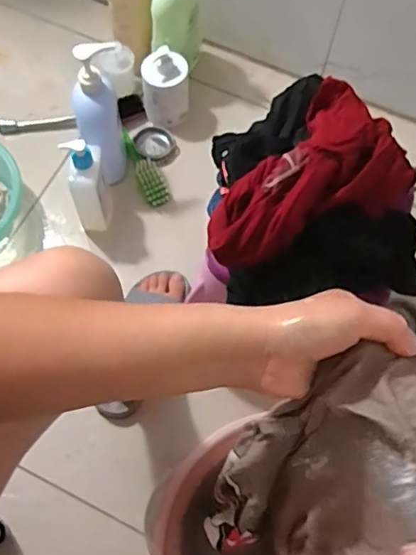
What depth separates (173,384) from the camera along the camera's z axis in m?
0.379

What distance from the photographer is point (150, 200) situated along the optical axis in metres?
1.068

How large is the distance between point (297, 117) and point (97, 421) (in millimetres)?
562

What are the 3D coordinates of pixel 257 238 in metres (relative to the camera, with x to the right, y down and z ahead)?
(0.046, -0.036, 0.538)

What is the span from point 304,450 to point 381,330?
0.145m

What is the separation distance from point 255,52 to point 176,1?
0.230m

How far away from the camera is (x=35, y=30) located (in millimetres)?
1234

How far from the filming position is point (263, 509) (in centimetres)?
57.6

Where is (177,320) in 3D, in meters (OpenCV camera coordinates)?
(-0.020, 0.028, 0.366)

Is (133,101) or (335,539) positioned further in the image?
(133,101)

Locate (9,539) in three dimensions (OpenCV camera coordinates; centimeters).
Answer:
(-30.7, 40.4, 82.0)

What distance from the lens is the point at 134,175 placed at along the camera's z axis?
1070 mm

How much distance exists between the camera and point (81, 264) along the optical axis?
44.7 cm

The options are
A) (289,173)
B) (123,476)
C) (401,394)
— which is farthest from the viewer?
(123,476)

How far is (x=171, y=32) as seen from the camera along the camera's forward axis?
3.535ft

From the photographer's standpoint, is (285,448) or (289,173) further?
(289,173)

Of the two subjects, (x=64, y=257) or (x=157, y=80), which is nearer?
(x=64, y=257)

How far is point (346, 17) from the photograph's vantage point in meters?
1.089

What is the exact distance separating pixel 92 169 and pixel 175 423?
17.22 inches

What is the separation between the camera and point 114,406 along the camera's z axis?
2.869 feet

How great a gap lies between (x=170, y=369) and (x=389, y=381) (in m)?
0.144

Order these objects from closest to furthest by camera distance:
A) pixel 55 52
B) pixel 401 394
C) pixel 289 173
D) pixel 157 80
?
pixel 401 394
pixel 289 173
pixel 157 80
pixel 55 52

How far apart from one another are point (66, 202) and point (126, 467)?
1.657ft
